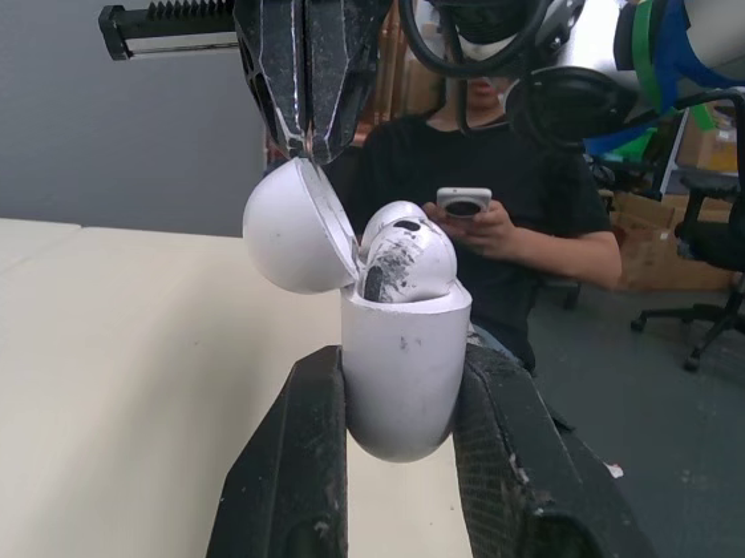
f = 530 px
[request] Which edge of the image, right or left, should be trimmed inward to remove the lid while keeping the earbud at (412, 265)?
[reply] Left.
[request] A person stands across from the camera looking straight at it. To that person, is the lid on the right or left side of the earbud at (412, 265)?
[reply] Right.
